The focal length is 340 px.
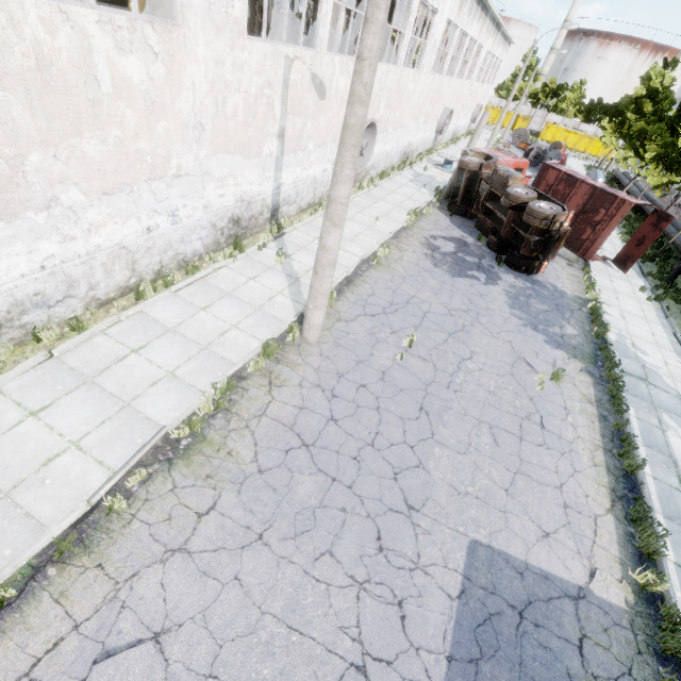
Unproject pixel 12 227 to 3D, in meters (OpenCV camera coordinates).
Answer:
(-5.67, -1.96, 5.88)

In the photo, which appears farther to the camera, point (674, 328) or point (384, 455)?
point (674, 328)

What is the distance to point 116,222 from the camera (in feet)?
24.7

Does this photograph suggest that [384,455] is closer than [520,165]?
Yes

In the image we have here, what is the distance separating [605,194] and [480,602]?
19.4 m

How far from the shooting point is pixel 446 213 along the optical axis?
18.8 m

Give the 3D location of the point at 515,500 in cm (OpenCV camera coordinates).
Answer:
(343, 313, 666)

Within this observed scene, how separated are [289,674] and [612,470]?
25.4 ft

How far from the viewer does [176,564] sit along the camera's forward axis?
15.7 feet

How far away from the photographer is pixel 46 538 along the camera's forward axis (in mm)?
4605

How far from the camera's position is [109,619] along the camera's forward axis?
4246 mm

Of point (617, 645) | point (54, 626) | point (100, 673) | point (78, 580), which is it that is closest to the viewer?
point (100, 673)

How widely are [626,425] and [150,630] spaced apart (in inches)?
415

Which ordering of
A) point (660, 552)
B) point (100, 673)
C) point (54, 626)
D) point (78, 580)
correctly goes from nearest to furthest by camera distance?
point (100, 673) → point (54, 626) → point (78, 580) → point (660, 552)

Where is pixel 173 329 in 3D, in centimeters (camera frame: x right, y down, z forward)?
(-396, -27, 810)

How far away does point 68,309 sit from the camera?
743cm

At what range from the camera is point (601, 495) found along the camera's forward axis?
7188 mm

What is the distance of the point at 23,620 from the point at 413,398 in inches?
280

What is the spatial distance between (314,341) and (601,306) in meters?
12.4

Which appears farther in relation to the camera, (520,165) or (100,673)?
(520,165)

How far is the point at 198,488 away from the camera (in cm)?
556

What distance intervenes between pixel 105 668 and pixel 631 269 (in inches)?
970

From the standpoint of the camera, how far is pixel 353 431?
705 cm
